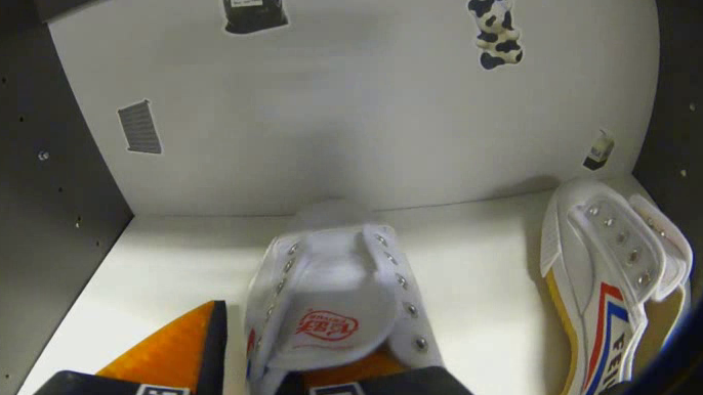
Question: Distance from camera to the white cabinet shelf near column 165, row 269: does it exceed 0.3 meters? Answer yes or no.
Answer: No.

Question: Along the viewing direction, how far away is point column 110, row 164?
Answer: 0.201 meters.

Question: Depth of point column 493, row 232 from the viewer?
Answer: 0.245 meters.

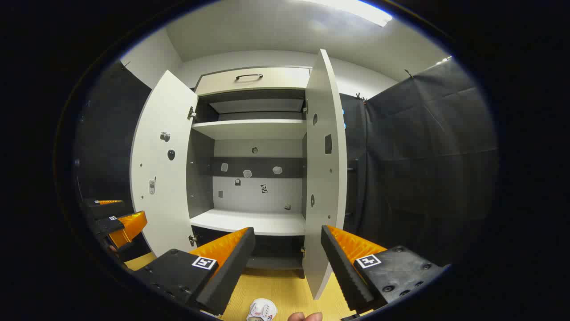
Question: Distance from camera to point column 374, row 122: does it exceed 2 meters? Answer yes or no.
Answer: No.

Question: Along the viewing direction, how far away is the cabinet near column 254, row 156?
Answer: 0.753 meters.

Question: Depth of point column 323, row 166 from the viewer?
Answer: 0.292 meters.

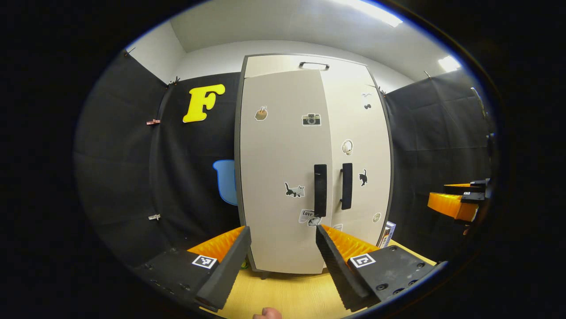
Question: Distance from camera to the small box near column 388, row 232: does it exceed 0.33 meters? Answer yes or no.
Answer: Yes.

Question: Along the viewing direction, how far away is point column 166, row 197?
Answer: 0.667 meters.

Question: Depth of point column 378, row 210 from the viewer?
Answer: 0.404 meters.

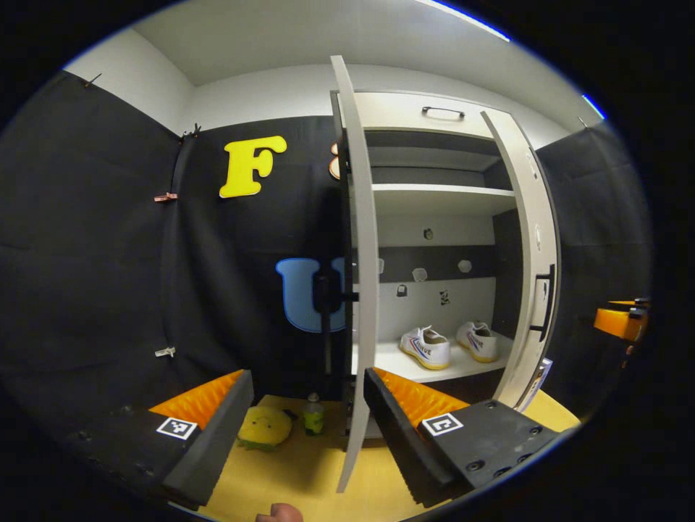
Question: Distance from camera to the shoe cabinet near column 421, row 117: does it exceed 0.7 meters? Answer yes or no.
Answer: No.

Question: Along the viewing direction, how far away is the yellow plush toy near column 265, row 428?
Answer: 0.461 meters.

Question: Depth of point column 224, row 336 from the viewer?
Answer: 0.777 meters.

